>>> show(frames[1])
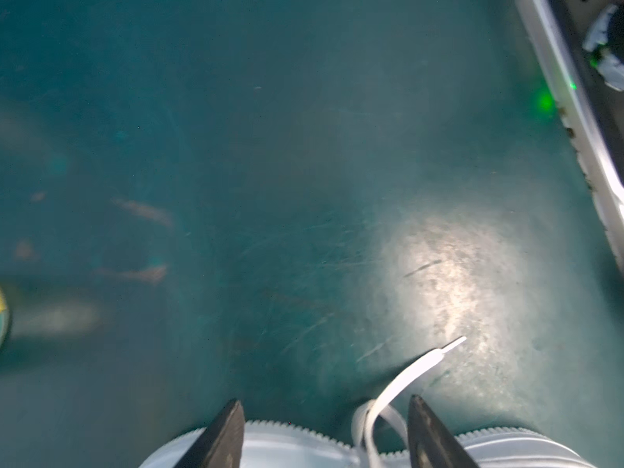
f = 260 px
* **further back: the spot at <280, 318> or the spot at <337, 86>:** The spot at <337, 86>.
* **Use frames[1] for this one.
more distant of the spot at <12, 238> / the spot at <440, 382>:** The spot at <12, 238>.
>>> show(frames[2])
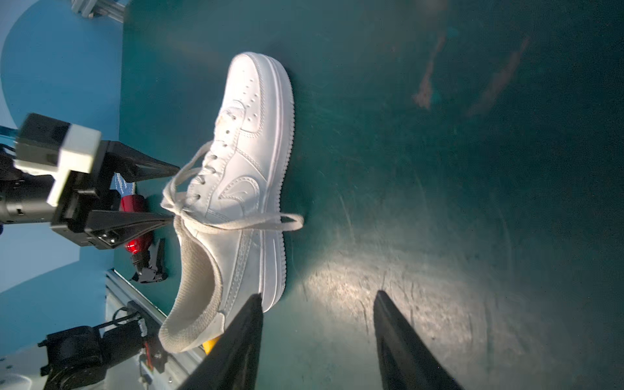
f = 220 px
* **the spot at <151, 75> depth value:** 51 cm.
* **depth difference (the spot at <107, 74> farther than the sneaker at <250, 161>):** 41 cm.
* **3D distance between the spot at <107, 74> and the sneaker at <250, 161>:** 72 cm.
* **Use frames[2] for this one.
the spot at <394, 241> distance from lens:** 19 cm.
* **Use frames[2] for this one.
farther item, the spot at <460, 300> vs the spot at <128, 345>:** The spot at <128, 345>.
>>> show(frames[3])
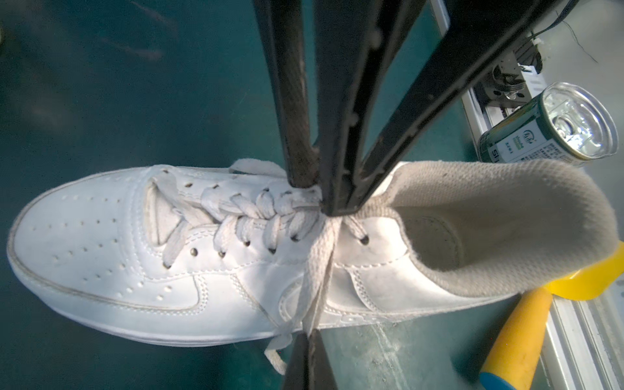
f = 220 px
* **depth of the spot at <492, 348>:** 17 cm.
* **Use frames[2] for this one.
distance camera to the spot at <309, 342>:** 24 cm.
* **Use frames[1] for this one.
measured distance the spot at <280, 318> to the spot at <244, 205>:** 8 cm.
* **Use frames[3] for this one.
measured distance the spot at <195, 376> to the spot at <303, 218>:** 13 cm.
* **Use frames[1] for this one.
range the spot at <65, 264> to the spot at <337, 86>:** 24 cm.
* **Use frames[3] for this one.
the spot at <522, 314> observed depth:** 18 cm.
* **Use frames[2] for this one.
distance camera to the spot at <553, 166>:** 14 cm.
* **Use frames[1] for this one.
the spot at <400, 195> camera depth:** 20 cm.
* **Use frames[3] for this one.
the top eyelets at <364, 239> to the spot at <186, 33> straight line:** 26 cm.
